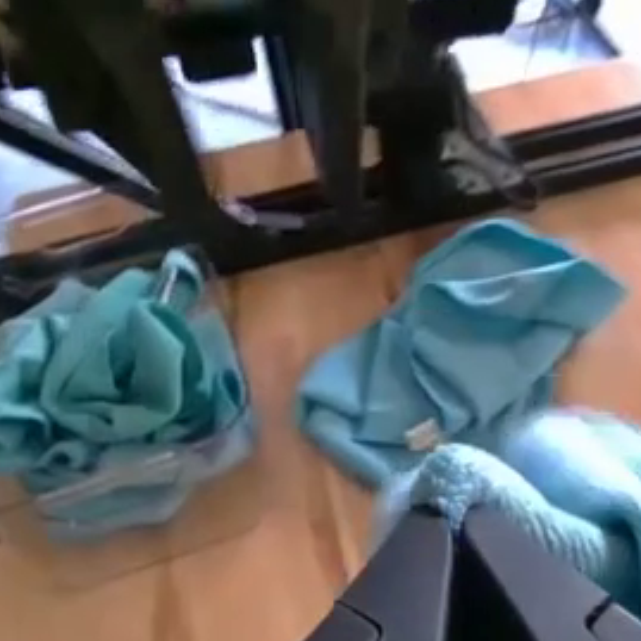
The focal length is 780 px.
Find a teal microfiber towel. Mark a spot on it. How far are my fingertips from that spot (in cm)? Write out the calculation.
Where the fingertips would meet: pixel (460, 538), depth ≈ 10.9 cm
Teal microfiber towel: pixel (437, 377), depth ≈ 51.7 cm
Ahead = object depth − fingertip depth = 51.7 − 10.9 = 40.8 cm
Right of the fingertips ≈ 2.4 cm
Down from the fingertips ≈ -3.8 cm
Distance = √(ahead² + right² + down²) = √(40.8² + 2.4² + (-3.8)²) = 41.0 cm
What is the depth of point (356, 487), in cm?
49.3
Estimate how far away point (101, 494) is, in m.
0.440
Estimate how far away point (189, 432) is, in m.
0.469
